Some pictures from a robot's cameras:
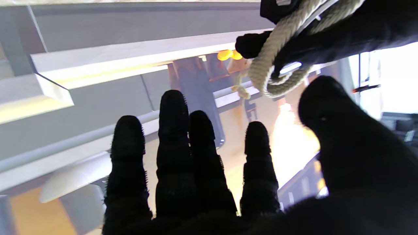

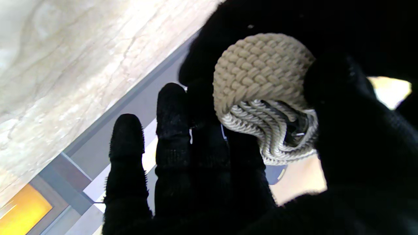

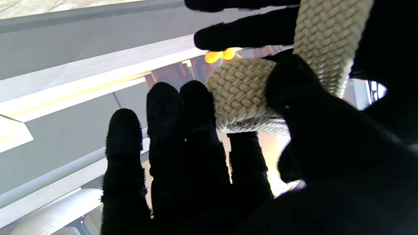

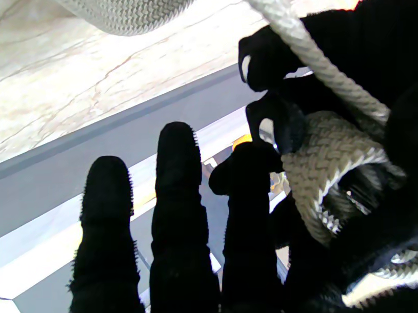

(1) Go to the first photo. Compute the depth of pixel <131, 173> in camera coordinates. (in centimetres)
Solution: ~10 centimetres
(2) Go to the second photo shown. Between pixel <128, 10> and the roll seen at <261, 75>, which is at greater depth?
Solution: Pixel <128, 10>
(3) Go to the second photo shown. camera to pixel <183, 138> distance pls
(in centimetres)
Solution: ~11 centimetres
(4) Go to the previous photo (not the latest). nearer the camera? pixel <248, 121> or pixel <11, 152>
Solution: Pixel <248, 121>
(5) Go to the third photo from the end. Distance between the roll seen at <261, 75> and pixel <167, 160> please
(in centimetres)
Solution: ~7 centimetres
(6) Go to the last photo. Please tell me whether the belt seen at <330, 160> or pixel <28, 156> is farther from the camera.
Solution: Pixel <28, 156>
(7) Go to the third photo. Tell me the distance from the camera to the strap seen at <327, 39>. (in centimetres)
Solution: ~8 centimetres
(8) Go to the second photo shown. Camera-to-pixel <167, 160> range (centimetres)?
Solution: ~10 centimetres
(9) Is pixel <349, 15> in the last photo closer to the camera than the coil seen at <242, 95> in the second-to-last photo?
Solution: No
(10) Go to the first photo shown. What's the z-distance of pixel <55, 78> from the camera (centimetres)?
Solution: ~32 centimetres
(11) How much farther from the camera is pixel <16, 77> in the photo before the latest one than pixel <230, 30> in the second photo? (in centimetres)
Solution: 17 centimetres
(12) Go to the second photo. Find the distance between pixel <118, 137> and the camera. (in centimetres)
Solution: ~11 centimetres
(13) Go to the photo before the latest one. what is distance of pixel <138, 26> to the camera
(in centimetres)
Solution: ~36 centimetres
